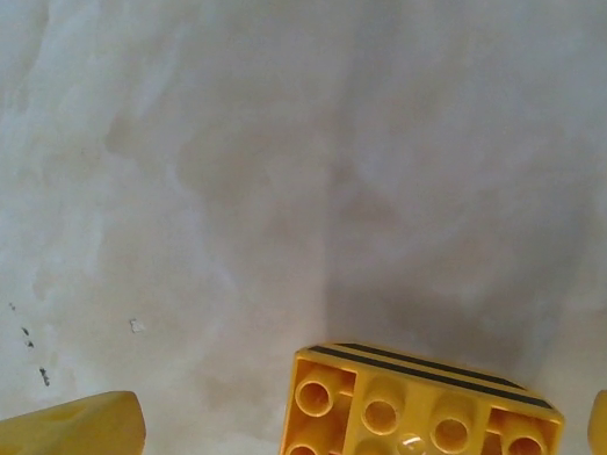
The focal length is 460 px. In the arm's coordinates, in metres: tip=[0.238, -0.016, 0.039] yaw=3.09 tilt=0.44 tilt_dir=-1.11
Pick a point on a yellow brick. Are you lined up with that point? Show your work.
Yellow brick: pixel (417, 417)
Spot straight below the gripper: (379, 389)
Gap right in the image ~ 0.008 m
Gap up in the image ~ -0.006 m
Image right, in the arm's axes = (cos(yaw), sin(yaw)) = (cos(3.09), sin(3.09)) = (-0.999, 0.052)
Image up, in the arm's axes = (-sin(yaw), cos(yaw)) = (-0.052, -0.999)
Move = gap right * image right + gap up * image up = 0.008 * (-0.999, 0.052) + (-0.006) * (-0.052, -0.999) = (-0.008, 0.006) m
Target = tip + move = (0.238, -0.016) + (-0.008, 0.006) = (0.230, -0.010) m
Length of the move = sqrt((-0.008)**2 + 0.006**2) = 0.010 m
Lined up (within 0.02 m)? 0.010 < 0.02, so yes
